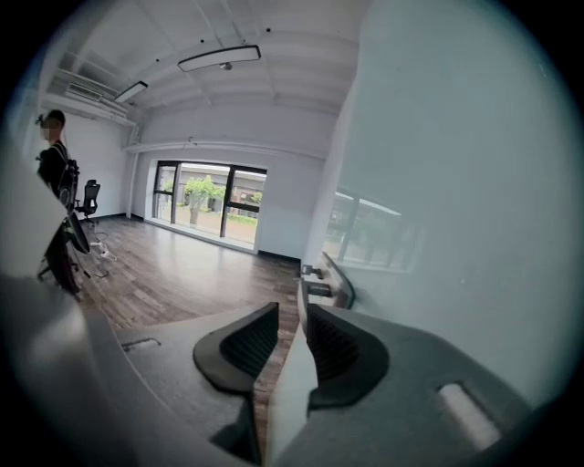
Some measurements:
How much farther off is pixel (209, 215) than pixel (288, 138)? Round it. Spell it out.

Sixty-eight centimetres.

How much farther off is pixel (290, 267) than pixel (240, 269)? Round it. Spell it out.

Forty-four centimetres.

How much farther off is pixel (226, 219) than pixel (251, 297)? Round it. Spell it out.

One hundred forty-eight centimetres.

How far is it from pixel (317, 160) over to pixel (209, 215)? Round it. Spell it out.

Two hundred seventy-one centimetres.

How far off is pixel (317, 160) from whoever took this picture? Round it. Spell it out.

Two hundred forty-four centimetres.

